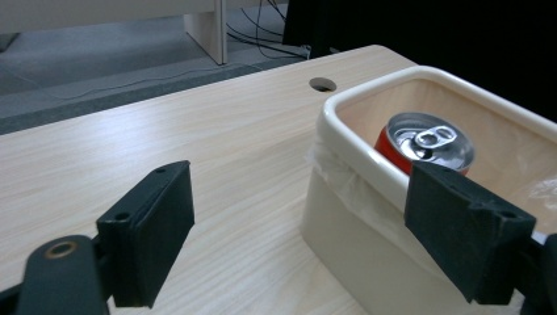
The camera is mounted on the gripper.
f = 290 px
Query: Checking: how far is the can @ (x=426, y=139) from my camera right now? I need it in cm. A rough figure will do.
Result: 18cm
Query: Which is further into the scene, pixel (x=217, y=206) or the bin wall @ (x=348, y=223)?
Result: pixel (x=217, y=206)
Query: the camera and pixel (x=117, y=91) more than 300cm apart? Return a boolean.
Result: false
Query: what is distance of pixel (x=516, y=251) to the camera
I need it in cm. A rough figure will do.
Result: 6cm
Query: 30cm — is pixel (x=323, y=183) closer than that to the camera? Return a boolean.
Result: true
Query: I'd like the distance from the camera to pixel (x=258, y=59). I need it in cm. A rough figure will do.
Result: 189cm
